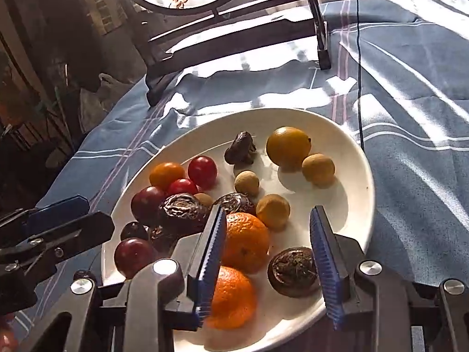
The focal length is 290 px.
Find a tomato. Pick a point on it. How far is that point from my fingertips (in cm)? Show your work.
Where the fingertips would meet: pixel (271, 220), depth ≈ 12.9 cm
Tomato: pixel (202, 170), depth ≈ 27.9 cm
Forward = object depth − fingertip depth = 27.9 − 12.9 = 15.0 cm
Right of the fingertips ≈ -6.7 cm
Down from the fingertips ≈ -0.8 cm
Total distance = √(forward² + right² + down²) = √(15.0² + (-6.7)² + (-0.8)²) = 16.4 cm
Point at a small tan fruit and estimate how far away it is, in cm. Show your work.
Location: (272, 210)
Edges: (256, 206), (288, 217)
Size in pixels = √((288 − 256)² + (217 − 206)²) = 34 px
Actual size ≈ 2.6 cm
Depth = focal length × actual size ÷ size in pixels = 290 × 2.6 ÷ 34 = 22.2 cm
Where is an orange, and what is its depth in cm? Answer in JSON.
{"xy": [234, 302], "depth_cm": 15.6}
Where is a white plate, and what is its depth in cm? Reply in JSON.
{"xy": [280, 319], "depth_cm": 16.2}
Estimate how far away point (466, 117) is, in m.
0.252
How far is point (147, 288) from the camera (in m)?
0.067
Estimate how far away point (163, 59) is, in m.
0.556
